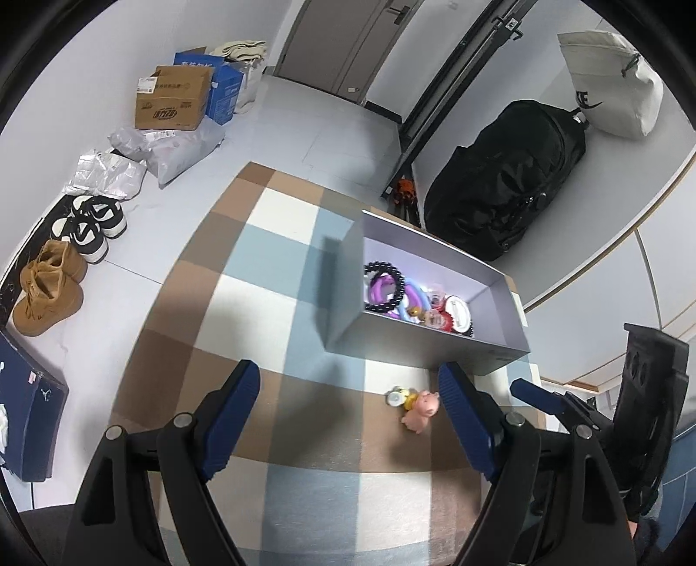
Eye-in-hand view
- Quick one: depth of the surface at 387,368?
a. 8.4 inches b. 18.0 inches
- a
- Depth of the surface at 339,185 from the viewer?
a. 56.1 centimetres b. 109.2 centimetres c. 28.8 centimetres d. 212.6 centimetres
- b
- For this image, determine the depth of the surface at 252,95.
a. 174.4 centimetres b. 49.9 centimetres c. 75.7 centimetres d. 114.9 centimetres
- d
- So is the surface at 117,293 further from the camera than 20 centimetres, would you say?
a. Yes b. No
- a
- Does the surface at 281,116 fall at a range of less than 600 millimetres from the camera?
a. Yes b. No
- b
